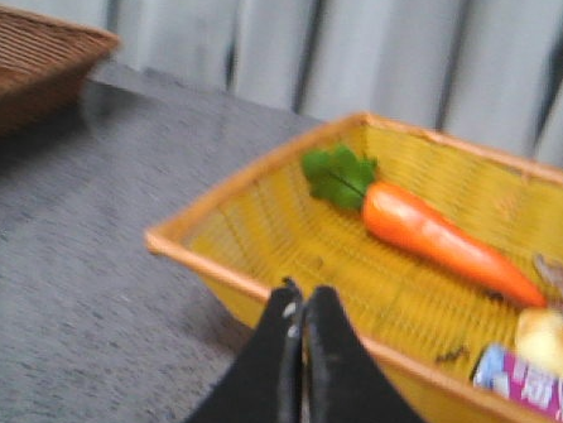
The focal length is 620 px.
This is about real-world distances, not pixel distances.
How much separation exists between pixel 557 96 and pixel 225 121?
13.75 inches

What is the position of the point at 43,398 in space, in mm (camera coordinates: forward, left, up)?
(310, 113, -88)

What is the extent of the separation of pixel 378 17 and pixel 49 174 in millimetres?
356

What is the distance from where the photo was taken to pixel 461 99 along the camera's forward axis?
661mm

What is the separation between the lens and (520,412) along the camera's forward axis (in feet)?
0.790

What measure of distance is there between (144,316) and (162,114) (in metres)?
0.314

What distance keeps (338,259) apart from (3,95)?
282 millimetres

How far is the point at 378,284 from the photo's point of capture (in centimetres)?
42.1

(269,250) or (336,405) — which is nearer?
(336,405)

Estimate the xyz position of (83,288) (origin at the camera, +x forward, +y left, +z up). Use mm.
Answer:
(385, 119, -46)

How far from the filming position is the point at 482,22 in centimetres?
61.6

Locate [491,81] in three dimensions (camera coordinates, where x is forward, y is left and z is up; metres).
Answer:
(0.640, -0.222, 0.137)

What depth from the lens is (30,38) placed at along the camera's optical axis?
2.096 feet

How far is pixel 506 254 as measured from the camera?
48.0cm

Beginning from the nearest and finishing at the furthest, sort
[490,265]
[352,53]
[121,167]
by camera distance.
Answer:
[490,265], [121,167], [352,53]

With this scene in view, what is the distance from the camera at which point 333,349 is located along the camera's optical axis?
0.294ft

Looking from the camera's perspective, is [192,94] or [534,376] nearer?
[534,376]

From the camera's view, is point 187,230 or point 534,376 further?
point 187,230

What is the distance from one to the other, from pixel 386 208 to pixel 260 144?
196 millimetres

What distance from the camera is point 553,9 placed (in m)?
0.581

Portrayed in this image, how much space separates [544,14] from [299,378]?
0.602 metres

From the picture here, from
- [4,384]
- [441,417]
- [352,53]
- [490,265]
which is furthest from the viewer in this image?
[352,53]

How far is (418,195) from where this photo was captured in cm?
51.6
